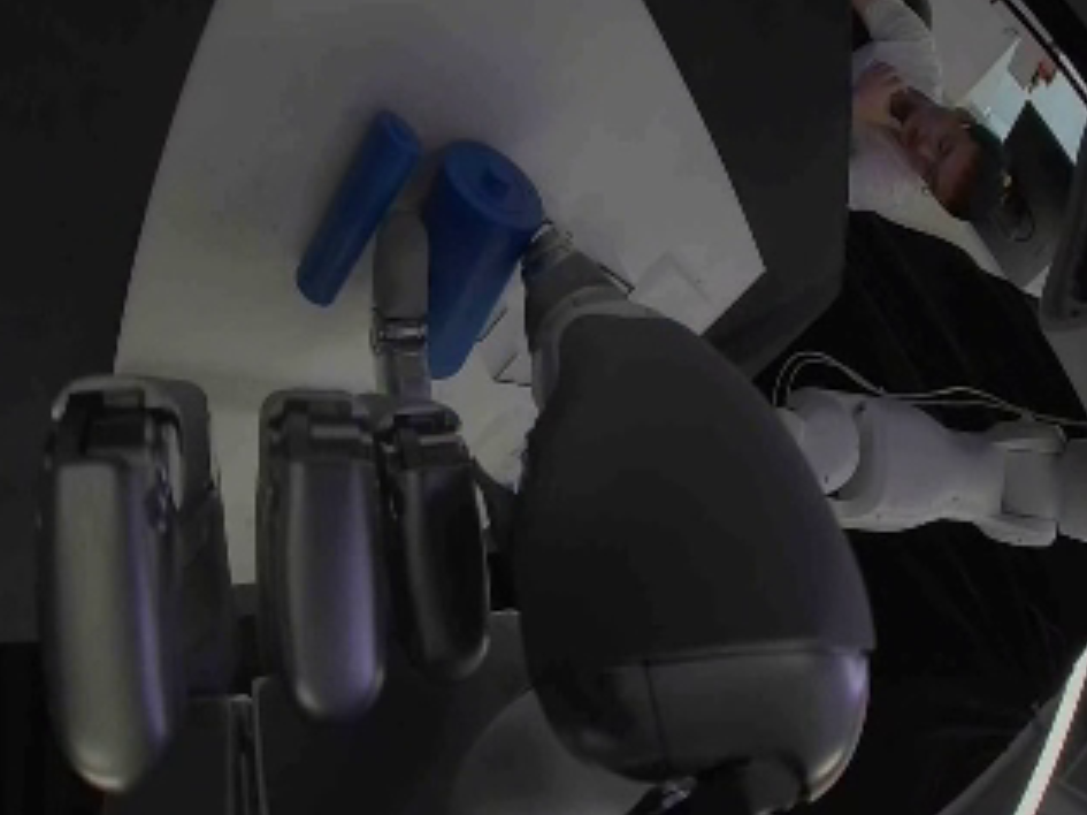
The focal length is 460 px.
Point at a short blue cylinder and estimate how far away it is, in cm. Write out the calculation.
Location: (388, 150)
Endpoints: (313, 302), (403, 123)
Span in pixels = √((403 − 313)² + (302 − 123)²) = 200 px
Real span ≈ 5.1 cm
Depth = focal length × real span / span in pixels = 460 × 5.1 / 200 = 11.7 cm
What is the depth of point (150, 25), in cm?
7.5
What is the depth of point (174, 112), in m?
0.090
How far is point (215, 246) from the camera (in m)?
0.119
